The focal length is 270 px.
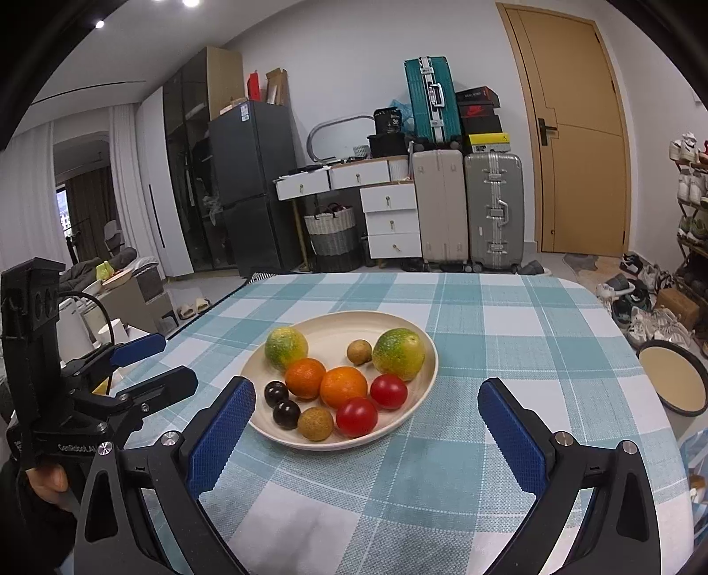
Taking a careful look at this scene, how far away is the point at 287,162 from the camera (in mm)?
2161

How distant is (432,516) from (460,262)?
1.886m

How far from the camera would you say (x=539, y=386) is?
0.768 ft

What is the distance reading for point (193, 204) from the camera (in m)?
2.485

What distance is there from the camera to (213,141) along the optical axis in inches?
74.35

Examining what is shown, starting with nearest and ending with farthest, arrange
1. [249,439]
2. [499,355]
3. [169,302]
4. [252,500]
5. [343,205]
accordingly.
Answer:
[252,500]
[249,439]
[499,355]
[169,302]
[343,205]

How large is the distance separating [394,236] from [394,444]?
1.825 metres

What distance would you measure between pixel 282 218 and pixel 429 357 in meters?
2.204

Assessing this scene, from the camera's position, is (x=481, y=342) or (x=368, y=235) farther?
(x=368, y=235)

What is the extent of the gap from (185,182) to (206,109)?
894 millimetres

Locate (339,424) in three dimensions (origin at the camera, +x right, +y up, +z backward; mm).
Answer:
(-23, -102, -215)

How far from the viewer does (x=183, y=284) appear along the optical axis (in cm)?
293.8

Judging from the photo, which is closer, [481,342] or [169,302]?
[481,342]

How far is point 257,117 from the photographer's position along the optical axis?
5.717ft

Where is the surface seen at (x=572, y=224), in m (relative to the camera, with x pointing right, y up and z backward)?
(1.854, 0.731, -1.835)

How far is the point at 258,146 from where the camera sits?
1.828 metres

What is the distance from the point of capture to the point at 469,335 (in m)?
0.342
